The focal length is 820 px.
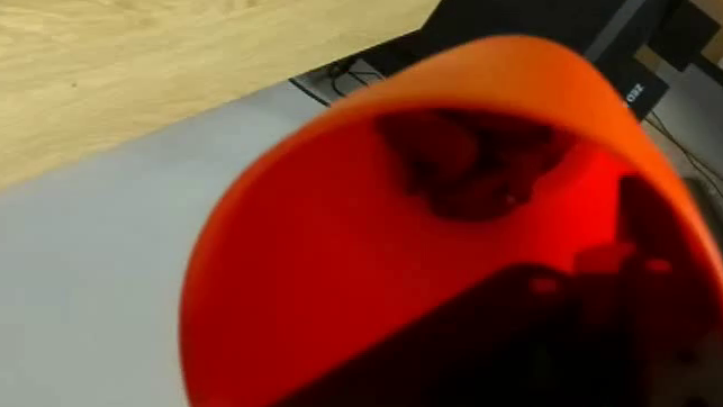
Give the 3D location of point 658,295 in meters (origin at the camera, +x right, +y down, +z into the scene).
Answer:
(0.042, 0.013, 0.113)

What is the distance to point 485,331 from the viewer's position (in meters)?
0.109

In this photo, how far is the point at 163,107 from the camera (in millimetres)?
477

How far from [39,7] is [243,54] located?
21.2 centimetres

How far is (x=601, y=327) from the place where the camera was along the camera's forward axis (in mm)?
119

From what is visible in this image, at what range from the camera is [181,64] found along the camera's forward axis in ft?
1.486

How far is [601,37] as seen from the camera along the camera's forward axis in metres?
1.113

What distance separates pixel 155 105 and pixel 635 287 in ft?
1.260

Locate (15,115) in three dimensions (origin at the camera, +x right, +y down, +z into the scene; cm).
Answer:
(-13.4, -3.6, 35.2)

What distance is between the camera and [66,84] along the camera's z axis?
1.210 feet

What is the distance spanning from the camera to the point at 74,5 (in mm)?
330

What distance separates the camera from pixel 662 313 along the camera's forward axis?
0.104 metres

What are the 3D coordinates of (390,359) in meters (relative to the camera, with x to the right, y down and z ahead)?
(0.004, 0.019, 0.105)

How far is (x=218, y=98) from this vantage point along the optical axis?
21.30 inches
